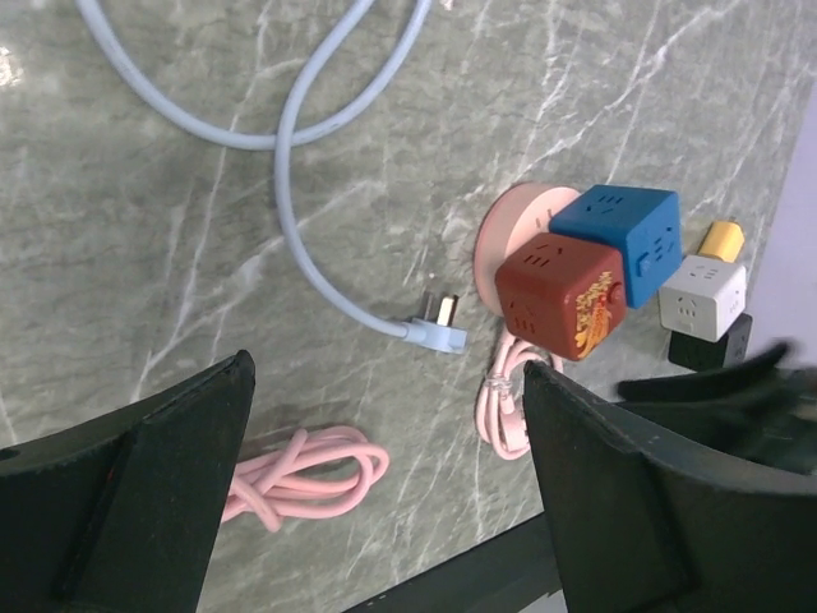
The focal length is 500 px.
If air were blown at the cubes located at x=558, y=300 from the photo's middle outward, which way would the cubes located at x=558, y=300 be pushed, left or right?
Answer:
right
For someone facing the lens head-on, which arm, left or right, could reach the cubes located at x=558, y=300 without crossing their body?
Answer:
left
